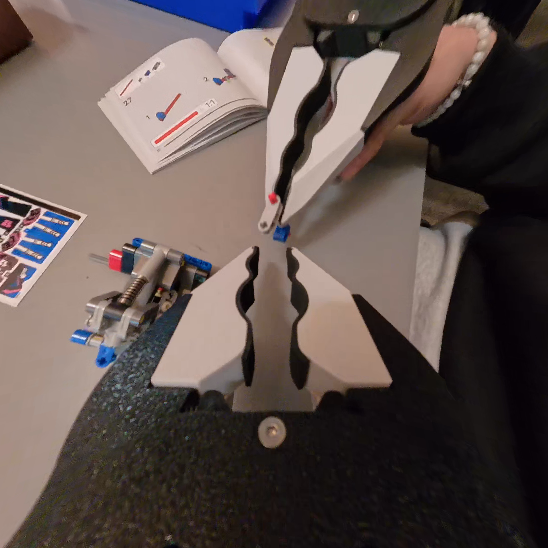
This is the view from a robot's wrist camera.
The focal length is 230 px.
The distance from the camera to the open instruction booklet near (183, 104) is 8in.
The camera sees the grey table near (74, 133) at a depth of 8in.
Of the pair pixel (41, 98) and the sub-assembly near (269, 218), the one farther out is pixel (41, 98).
